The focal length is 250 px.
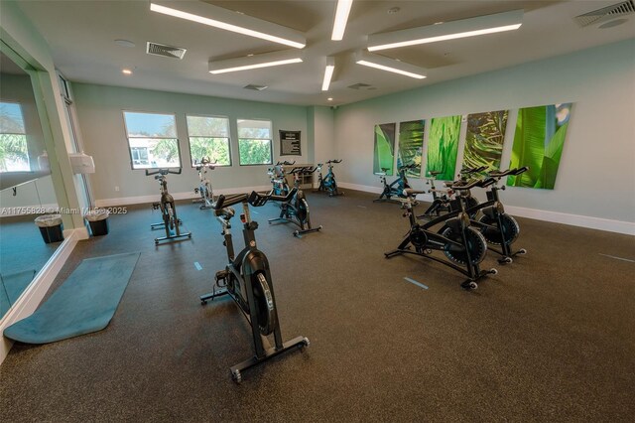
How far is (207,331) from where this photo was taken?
201 cm

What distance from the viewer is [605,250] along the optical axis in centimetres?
349

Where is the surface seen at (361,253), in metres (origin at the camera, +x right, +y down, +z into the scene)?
(0.63, 0.60, 3.53)

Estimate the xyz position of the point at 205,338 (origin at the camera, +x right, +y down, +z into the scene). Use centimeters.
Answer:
(-88, 99, 193)

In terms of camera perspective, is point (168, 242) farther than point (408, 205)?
Yes

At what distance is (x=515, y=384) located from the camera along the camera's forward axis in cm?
151

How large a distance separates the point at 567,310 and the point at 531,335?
0.65 meters

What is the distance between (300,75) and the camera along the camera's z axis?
17.2ft

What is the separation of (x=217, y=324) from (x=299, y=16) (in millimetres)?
3485

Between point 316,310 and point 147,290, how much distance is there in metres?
1.83

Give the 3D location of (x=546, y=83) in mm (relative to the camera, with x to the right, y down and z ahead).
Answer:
(4302, -2398, 4633)

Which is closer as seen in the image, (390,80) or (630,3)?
(630,3)

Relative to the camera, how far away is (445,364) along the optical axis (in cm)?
166

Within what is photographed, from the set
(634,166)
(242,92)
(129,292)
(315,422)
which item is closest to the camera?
(315,422)

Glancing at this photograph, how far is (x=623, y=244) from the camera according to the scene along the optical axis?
3.68 meters

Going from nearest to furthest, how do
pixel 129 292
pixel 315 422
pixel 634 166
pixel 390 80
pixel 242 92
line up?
pixel 315 422 → pixel 129 292 → pixel 634 166 → pixel 390 80 → pixel 242 92

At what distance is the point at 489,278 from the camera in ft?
9.11

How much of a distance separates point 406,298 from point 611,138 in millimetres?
4843

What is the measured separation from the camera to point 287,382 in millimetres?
1537

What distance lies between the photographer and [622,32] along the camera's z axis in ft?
11.7

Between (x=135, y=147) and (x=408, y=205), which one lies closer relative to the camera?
(x=408, y=205)

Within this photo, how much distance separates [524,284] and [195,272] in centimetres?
373

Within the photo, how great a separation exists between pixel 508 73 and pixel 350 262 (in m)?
5.26
